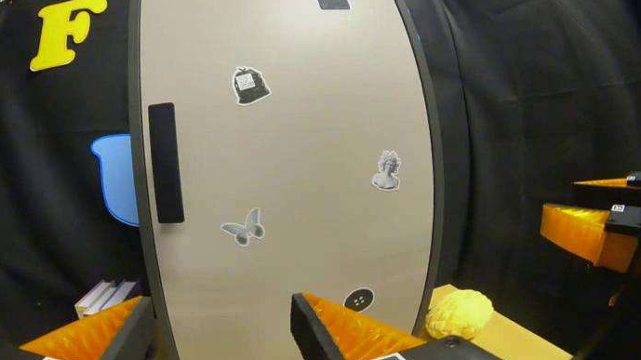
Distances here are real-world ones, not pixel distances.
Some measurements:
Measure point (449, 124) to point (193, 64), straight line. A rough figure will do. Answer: 997 millimetres.
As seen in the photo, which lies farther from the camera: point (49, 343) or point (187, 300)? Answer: Point (187, 300).
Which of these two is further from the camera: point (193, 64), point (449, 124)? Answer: Point (449, 124).
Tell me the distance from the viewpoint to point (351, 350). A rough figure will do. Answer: 97 millimetres.
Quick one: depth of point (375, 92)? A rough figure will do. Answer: 349 millimetres.
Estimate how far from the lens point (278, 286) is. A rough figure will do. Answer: 348 millimetres.
